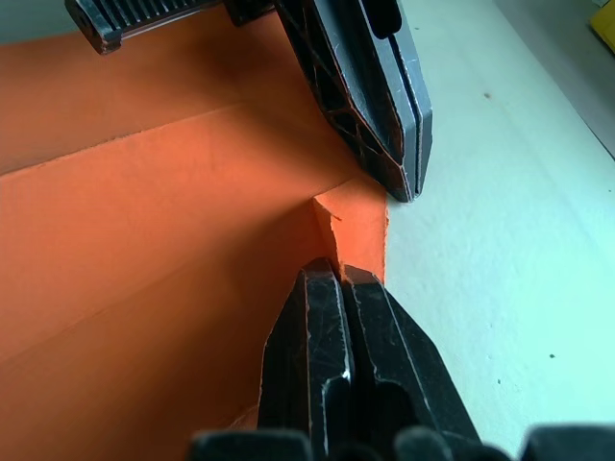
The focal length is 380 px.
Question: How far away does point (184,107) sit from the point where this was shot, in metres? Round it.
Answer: Close to 0.12m.

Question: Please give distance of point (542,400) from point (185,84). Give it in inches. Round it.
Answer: Around 6in.

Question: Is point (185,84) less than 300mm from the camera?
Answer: Yes

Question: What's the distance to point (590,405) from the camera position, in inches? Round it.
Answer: The camera is 4in from point (590,405).

